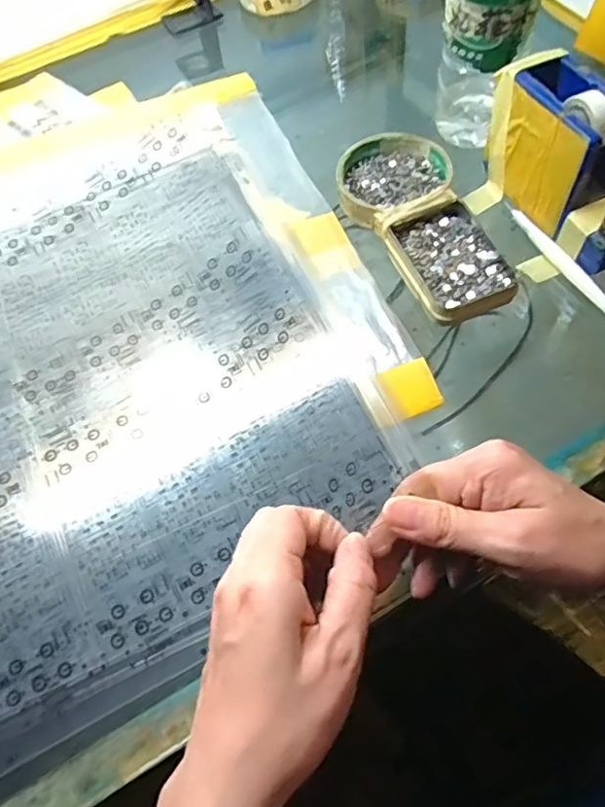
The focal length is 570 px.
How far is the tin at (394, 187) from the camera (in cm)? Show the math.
Edges: (340, 205), (444, 149)
Physical size: about 8.7 cm
Apparent size = sqrt((444 - 340)^2 + (205 - 149)^2) = 118 px
Distance from the camera = focal length * physical size / apparent size = 570 * 8.7 / 118 = 42.0 cm
